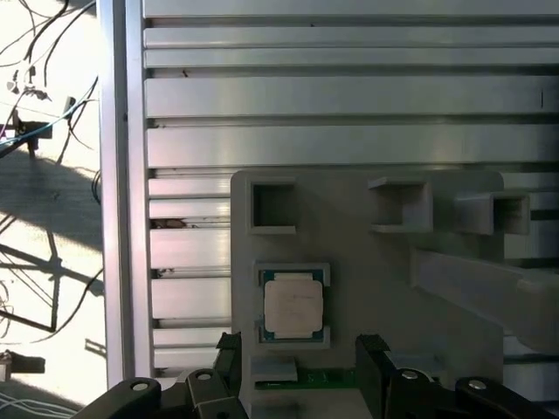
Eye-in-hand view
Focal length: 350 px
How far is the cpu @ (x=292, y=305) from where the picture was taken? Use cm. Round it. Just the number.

25

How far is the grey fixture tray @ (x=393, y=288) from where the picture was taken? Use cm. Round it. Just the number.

27

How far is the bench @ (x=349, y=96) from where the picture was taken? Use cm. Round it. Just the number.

28

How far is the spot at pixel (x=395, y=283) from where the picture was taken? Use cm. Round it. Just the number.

27

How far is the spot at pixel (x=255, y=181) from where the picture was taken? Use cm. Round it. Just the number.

23

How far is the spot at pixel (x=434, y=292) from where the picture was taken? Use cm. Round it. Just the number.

24

